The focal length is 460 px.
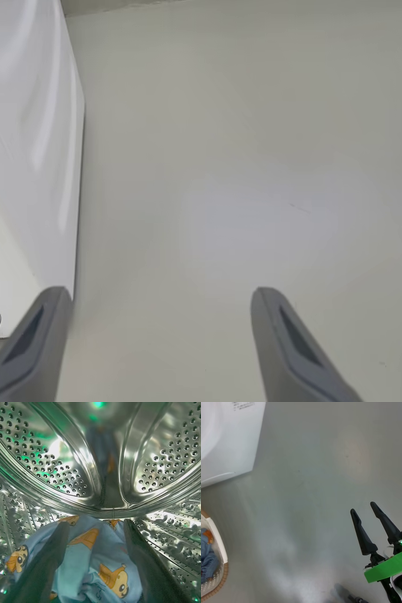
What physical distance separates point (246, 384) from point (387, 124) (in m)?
0.43

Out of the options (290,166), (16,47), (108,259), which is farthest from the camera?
(290,166)

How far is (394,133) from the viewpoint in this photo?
0.67m

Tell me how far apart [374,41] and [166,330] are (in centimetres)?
62.5

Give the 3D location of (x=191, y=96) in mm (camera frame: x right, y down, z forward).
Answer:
(-13, -166, 752)

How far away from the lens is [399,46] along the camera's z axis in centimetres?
80.7

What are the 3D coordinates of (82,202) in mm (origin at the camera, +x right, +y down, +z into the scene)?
(-156, 4, 605)

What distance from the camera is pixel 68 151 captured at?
0.56 meters

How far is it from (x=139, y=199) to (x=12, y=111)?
10.39 inches

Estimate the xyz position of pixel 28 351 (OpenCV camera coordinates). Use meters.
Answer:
(-0.029, 0.026, 0.075)

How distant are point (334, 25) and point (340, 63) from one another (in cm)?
12.2

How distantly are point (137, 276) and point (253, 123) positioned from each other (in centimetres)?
30.5

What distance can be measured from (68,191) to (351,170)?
35.9 cm

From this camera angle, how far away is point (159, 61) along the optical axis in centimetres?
82.7

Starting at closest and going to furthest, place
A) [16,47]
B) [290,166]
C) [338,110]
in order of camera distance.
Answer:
1. [16,47]
2. [290,166]
3. [338,110]

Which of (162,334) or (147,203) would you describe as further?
(147,203)

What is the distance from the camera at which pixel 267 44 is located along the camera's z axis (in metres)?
0.83

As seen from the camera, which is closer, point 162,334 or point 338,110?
point 162,334

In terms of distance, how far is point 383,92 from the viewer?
28.65 inches

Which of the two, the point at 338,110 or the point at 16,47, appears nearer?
the point at 16,47

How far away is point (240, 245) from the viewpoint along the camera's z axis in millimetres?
548

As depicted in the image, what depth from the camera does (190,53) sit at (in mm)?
835

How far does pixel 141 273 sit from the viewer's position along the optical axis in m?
0.53
